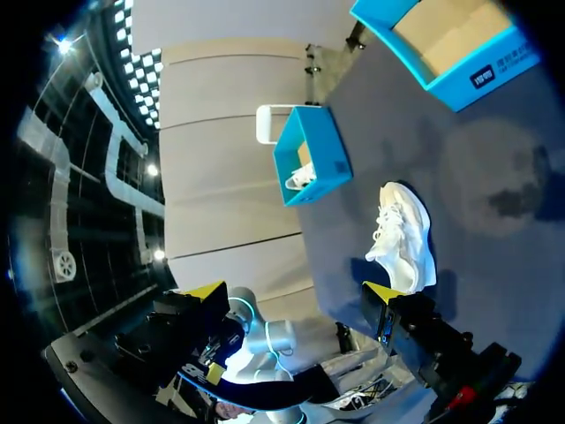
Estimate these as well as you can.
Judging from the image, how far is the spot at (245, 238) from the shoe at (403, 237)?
approximately 1.62 m
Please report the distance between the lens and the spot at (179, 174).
approximately 1.69 m
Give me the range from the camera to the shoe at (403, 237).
approximately 0.34 m
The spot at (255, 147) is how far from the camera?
approximately 1.96 m
